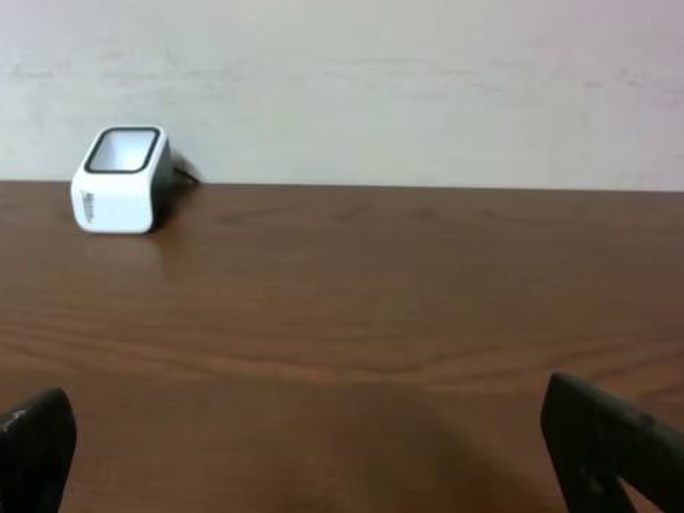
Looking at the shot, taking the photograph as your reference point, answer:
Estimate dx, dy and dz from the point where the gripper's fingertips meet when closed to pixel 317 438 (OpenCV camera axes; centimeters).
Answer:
(-0.6, 7.5, 18.3)

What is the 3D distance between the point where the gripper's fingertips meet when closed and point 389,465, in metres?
0.194

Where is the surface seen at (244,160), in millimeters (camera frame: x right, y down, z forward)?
(-126, -123, 583)

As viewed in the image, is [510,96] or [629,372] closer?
[629,372]

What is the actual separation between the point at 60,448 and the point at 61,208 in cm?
53.2

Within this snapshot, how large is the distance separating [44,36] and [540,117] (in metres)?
0.583

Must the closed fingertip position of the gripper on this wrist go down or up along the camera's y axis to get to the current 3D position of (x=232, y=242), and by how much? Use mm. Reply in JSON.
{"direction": "up", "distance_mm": 48}

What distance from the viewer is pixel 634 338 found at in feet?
1.195

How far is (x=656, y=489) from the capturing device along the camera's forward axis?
72 millimetres

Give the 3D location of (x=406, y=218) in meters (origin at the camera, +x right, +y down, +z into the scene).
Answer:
(0.070, -0.042, 0.522)

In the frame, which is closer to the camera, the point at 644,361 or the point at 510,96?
the point at 644,361

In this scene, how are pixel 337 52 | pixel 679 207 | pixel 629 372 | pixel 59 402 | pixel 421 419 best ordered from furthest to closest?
pixel 679 207, pixel 337 52, pixel 629 372, pixel 421 419, pixel 59 402

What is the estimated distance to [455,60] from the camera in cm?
52.2

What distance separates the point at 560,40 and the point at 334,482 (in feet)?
1.632

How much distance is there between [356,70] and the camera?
52.6 centimetres

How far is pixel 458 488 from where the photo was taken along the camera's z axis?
25.5 cm

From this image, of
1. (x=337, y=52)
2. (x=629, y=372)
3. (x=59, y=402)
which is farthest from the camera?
(x=337, y=52)

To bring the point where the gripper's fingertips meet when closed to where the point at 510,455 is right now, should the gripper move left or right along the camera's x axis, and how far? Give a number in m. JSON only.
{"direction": "right", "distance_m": 0.105}

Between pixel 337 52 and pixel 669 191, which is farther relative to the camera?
pixel 669 191

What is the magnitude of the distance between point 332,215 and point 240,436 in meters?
0.299

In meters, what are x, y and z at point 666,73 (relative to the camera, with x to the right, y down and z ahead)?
(0.348, -0.198, 0.531)

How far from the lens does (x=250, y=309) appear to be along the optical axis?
37.9 centimetres

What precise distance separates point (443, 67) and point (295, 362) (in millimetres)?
376

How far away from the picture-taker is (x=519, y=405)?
1.003 feet

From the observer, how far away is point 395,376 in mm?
323

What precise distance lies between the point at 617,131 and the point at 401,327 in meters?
0.391

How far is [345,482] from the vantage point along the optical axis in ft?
0.835
